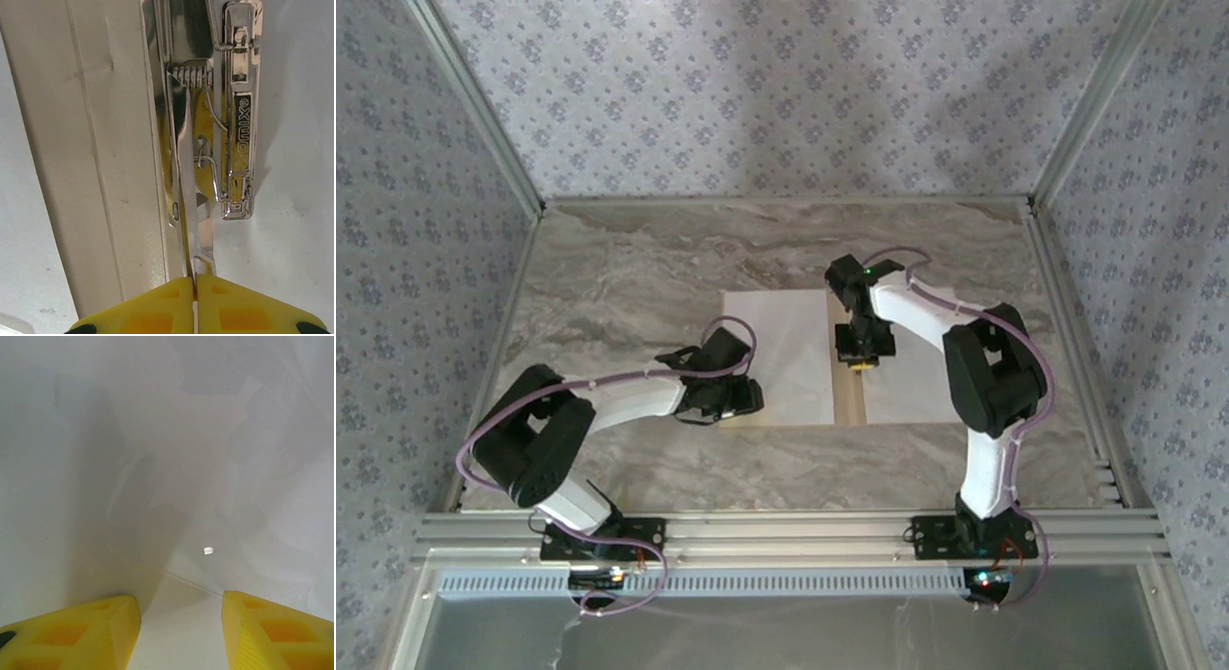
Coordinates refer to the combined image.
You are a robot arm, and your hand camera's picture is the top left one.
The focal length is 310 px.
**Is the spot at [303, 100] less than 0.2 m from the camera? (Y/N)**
Y.

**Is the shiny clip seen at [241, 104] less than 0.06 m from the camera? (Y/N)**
N.

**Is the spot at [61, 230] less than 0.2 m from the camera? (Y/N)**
Y.

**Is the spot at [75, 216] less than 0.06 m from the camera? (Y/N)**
N.

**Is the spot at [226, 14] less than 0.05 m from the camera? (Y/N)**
N.

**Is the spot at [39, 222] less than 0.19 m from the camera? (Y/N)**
Y.

